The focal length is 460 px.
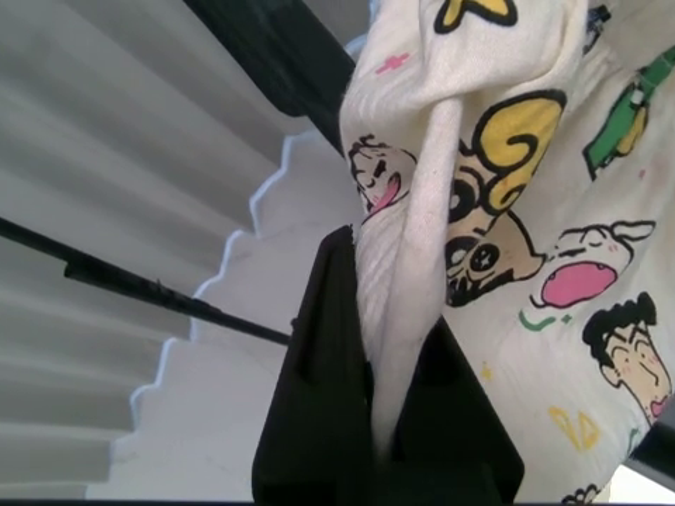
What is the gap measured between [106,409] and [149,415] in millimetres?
136

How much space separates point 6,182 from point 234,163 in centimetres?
61.3

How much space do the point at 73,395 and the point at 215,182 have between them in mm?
782

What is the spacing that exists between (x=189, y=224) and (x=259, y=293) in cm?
30.9

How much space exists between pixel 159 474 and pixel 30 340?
1.791ft

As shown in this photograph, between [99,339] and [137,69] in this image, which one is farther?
[99,339]

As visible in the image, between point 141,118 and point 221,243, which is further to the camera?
point 221,243

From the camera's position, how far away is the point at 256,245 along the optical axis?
1499mm

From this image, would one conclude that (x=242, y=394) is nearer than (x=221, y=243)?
Yes

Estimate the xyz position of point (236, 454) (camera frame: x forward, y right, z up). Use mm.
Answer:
(1233, -276, -556)

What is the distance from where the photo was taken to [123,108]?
1128 millimetres

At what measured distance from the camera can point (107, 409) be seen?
1.420m

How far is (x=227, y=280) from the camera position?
1.508 m

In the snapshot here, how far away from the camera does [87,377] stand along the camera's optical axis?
1344mm

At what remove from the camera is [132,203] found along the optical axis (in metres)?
1.254

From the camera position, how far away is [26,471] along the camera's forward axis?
125.7 cm

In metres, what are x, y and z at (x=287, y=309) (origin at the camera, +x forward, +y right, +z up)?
(1.331, -0.147, -0.168)

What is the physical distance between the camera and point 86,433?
4.476ft

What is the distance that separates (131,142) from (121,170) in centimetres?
8.0

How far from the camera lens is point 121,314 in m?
1.342

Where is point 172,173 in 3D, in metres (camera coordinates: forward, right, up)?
(1.283, -0.472, 0.226)
